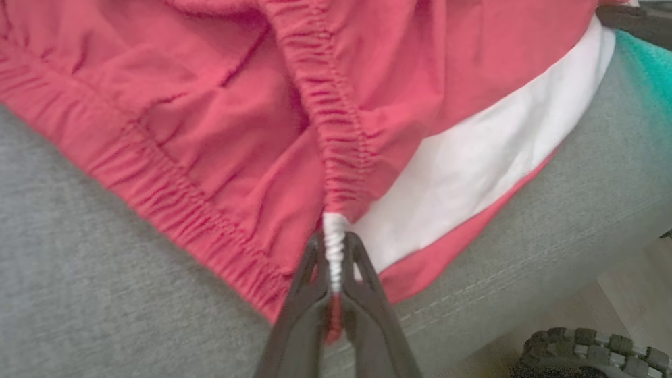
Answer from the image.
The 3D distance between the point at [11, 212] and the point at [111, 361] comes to 4.8 centimeters.
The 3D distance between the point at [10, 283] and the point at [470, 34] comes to 17.7 centimeters.
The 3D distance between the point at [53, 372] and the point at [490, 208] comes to 14.6 centimeters.
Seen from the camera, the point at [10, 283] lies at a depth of 7.9 centimeters.
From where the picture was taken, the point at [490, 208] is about 12.6 centimeters away.
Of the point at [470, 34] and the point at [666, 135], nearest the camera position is the point at [470, 34].
